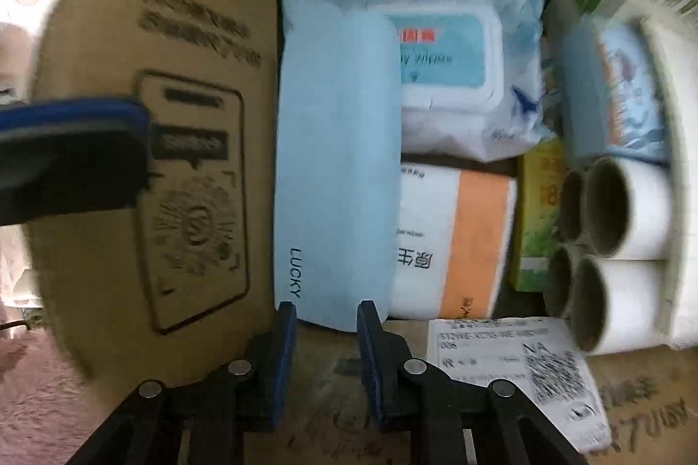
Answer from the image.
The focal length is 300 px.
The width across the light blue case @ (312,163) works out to 6 centimeters.
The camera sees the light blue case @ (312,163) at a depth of 14 centimeters.
